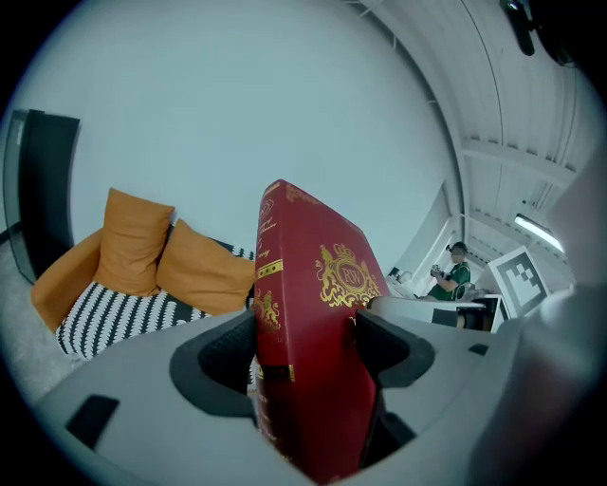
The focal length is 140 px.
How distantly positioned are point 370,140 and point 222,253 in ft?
3.838

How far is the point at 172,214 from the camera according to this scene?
23.01 inches

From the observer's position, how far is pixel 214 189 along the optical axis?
65.7 centimetres

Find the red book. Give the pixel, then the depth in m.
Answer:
[313,332], 0.071 m

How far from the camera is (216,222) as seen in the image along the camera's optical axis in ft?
2.405

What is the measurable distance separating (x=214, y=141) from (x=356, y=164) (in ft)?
2.808

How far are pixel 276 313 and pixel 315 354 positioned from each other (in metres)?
0.031

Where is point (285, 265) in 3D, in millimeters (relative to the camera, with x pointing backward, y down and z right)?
(-82, 14, -11)

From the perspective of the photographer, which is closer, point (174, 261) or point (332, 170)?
point (174, 261)

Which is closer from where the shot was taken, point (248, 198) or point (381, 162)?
point (248, 198)

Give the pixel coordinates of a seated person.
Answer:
(453, 275)

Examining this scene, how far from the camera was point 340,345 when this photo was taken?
3.04 inches

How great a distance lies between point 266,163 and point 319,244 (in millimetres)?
754

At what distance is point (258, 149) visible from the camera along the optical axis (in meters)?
0.650

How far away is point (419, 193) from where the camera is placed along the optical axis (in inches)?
49.64

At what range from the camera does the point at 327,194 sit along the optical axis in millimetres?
909

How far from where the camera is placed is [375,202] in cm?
108.6

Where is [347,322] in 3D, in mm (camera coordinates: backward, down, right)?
(-90, 57, 30)
